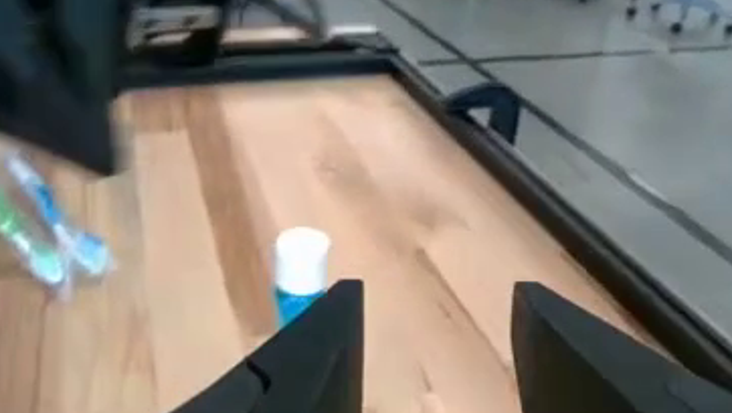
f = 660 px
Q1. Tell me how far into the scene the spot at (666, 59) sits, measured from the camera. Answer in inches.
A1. 140.4

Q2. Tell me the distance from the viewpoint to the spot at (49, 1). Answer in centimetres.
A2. 25.0

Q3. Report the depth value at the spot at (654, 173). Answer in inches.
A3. 94.9

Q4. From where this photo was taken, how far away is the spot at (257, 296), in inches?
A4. 15.2

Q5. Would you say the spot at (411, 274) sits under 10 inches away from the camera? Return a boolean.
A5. false

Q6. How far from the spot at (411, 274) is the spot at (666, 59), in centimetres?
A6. 364.9

